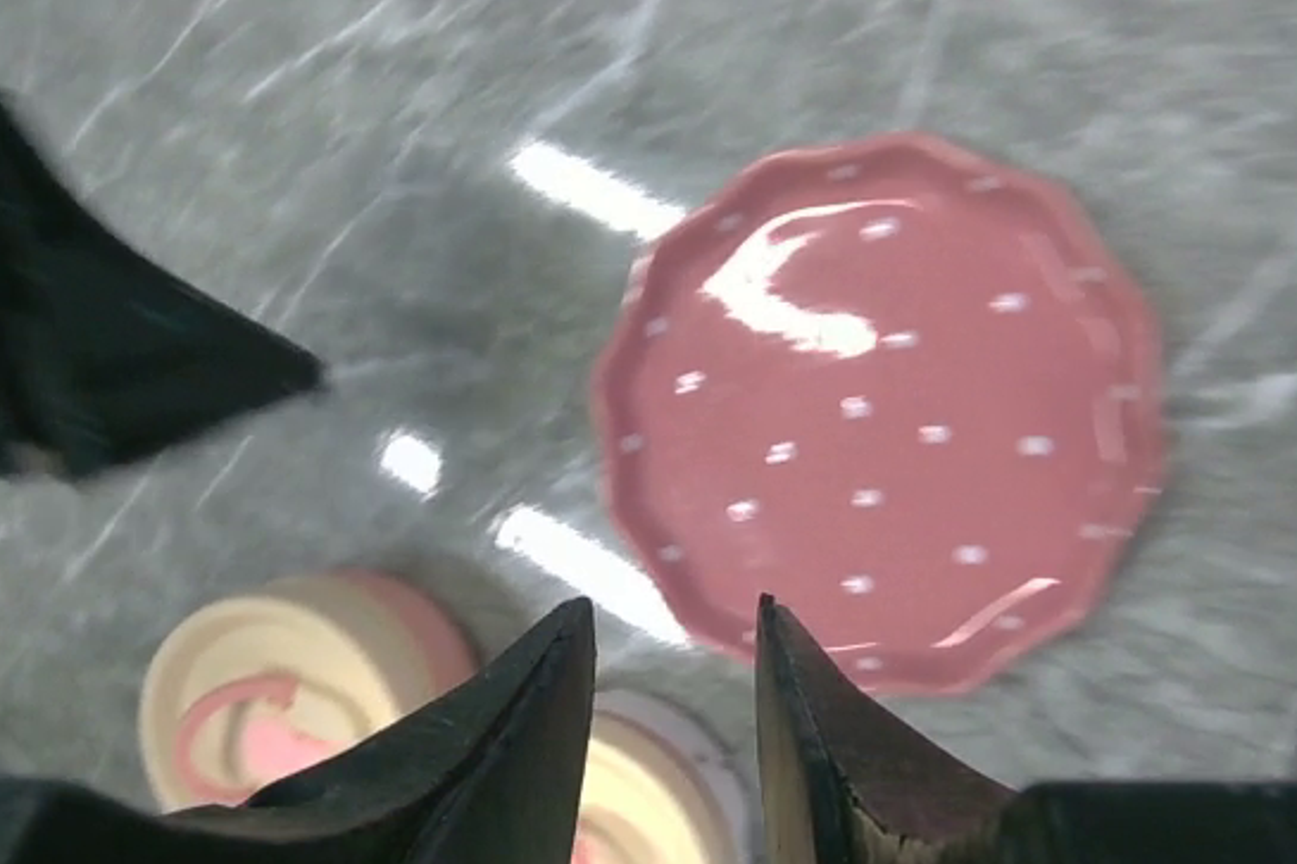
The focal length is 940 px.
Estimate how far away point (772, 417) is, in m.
0.348
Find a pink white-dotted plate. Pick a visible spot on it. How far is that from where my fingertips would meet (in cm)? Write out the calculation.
Where the fingertips would meet: at (669, 623), depth ≈ 14.9 cm
Pink white-dotted plate: at (879, 374), depth ≈ 33.6 cm
Ahead = object depth - fingertip depth = 33.6 - 14.9 = 18.7 cm
Right of the fingertips ≈ 6.8 cm
Down from the fingertips ≈ -6.6 cm
Straight-line distance = √(ahead² + right² + down²) = √(18.7² + 6.8² + (-6.6)²) = 21.0 cm
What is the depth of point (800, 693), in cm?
10.4
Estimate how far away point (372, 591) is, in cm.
37.7
